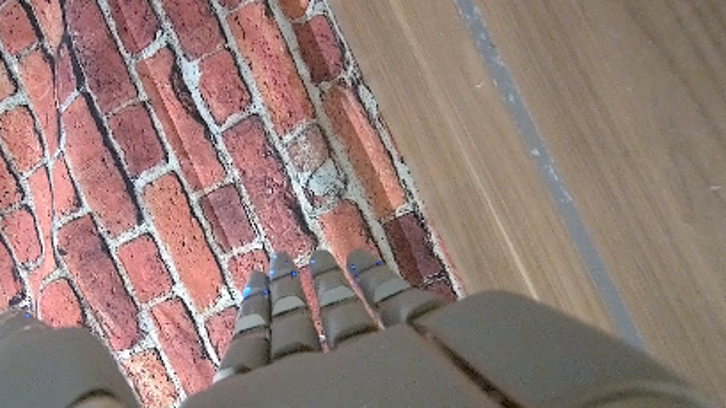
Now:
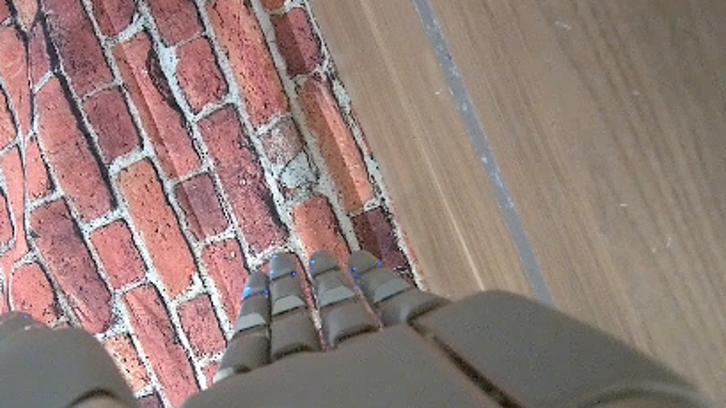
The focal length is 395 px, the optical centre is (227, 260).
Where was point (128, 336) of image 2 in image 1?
[156, 351]
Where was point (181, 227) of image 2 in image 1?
[208, 240]
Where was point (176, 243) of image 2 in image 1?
[203, 256]
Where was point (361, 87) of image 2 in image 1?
[389, 90]
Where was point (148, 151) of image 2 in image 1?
[173, 165]
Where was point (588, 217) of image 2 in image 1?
[667, 205]
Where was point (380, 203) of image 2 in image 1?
[413, 208]
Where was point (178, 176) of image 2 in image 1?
[203, 188]
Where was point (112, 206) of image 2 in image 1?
[138, 220]
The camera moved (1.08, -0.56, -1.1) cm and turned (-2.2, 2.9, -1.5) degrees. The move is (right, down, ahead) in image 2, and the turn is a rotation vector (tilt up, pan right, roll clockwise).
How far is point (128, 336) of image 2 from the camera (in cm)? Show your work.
Same point in image 1: (156, 351)
Lens distortion: small
Corrected for the turn = (156, 351) rotated by (2.2, -2.9, 1.5) degrees = (134, 334)
Parallax in x = 134 - 128 = 6 px, too small to triangulate
Estimated depth ≈ 60.0 cm
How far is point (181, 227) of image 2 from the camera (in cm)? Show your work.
Same point in image 1: (208, 240)
Lens distortion: small
Corrected for the turn = (208, 240) rotated by (2.2, -2.9, 1.5) degrees = (189, 224)
Parallax in x = 189 - 181 = 8 px, too small to triangulate
Estimated depth ≈ 57.8 cm
